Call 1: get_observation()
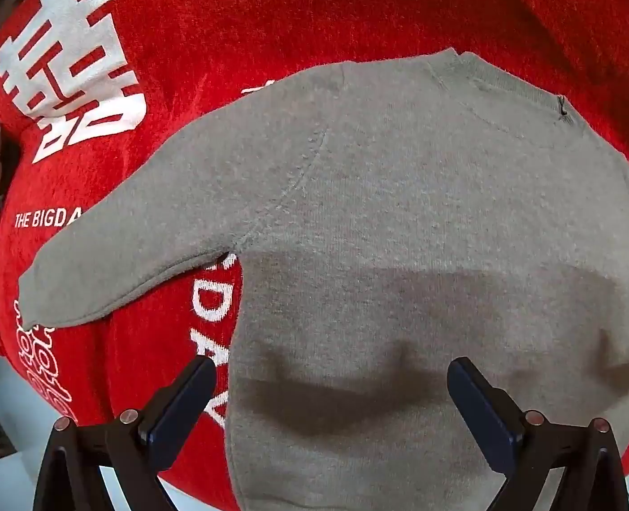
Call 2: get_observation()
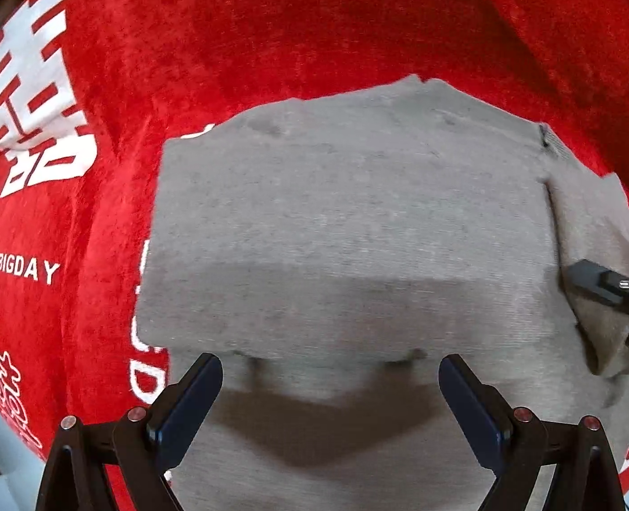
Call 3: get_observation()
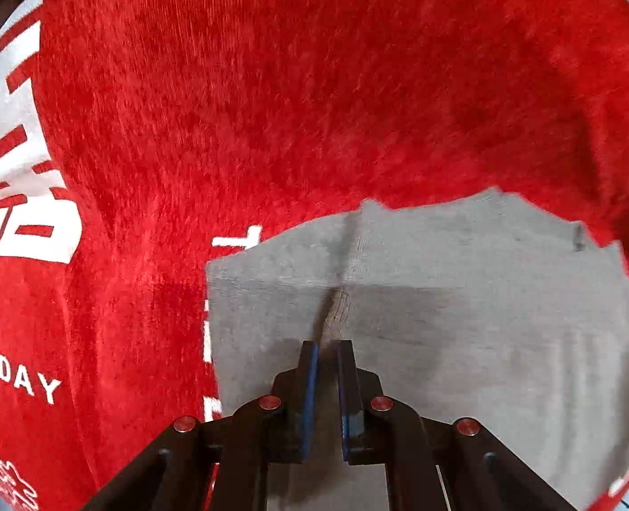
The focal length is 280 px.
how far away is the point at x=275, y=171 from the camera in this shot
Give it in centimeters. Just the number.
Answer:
18.1
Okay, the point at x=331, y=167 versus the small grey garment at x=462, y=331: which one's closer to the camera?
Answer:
small grey garment at x=462, y=331
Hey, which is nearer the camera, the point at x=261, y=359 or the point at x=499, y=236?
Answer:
point at x=261, y=359
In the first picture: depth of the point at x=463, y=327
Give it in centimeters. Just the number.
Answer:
13.9
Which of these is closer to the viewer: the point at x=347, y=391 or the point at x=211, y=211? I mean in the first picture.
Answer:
point at x=347, y=391
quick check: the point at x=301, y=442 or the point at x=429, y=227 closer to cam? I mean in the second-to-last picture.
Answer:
point at x=301, y=442
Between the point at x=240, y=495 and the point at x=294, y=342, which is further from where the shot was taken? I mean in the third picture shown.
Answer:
point at x=294, y=342
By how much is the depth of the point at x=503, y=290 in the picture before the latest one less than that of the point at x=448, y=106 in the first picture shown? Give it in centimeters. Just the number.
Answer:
2.6
